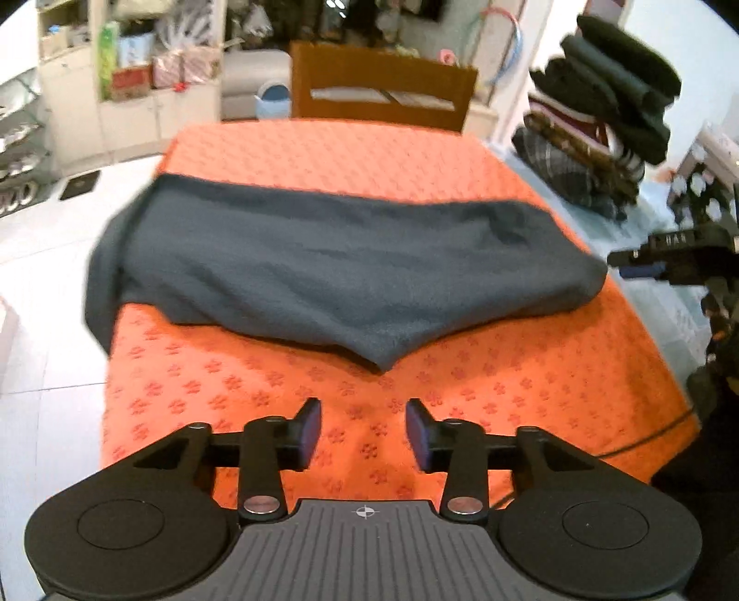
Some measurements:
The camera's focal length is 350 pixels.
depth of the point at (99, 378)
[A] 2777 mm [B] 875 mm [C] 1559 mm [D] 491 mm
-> B
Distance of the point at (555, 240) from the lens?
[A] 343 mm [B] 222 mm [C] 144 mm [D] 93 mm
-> A
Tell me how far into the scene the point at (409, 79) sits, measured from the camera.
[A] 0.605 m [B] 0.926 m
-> A
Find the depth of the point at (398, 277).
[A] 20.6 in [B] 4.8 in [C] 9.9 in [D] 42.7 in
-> C
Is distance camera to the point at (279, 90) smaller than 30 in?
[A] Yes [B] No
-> B
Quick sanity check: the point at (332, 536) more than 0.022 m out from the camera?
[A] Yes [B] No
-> A
